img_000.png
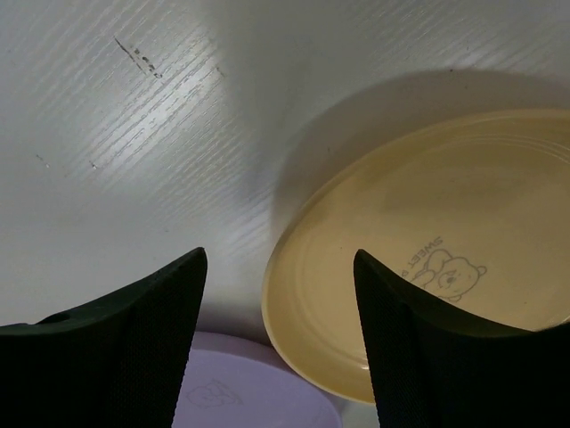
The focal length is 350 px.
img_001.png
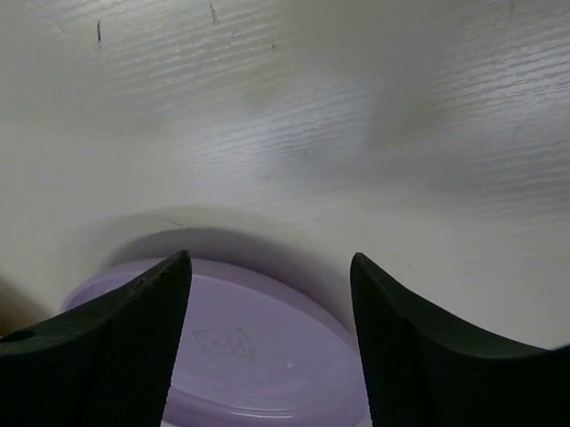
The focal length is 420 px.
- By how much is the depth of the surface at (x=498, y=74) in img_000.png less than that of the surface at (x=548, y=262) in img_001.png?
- 5.1 cm.
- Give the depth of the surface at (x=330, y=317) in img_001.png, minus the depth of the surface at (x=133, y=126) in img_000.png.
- 6.7 cm.
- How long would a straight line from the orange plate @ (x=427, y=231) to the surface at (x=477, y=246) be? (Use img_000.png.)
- About 3.0 cm.
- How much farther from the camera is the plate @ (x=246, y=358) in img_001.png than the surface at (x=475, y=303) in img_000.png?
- 7.9 cm.
